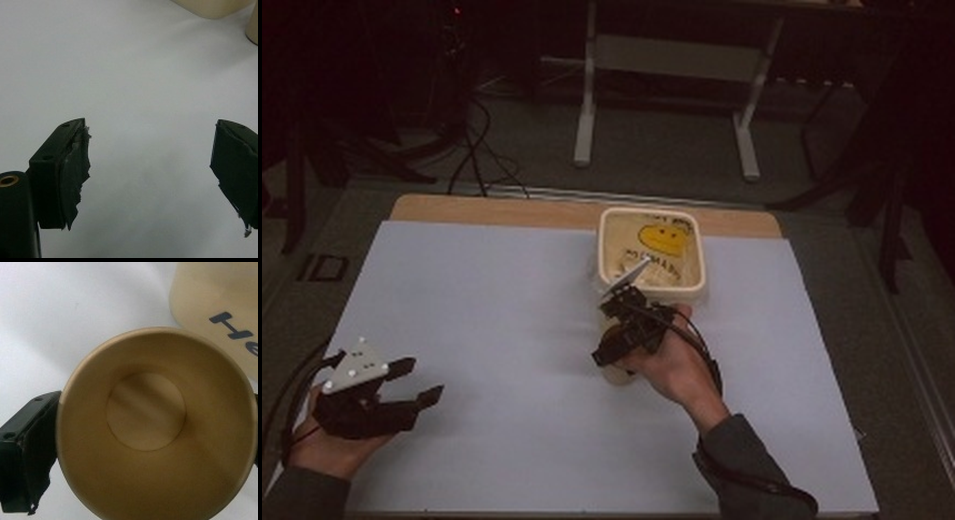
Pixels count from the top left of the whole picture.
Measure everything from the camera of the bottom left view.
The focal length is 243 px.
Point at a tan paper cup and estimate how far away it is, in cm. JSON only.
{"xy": [157, 429], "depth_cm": 16.2}
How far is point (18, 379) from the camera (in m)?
0.172
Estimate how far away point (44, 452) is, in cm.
7.9
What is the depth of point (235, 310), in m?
0.103
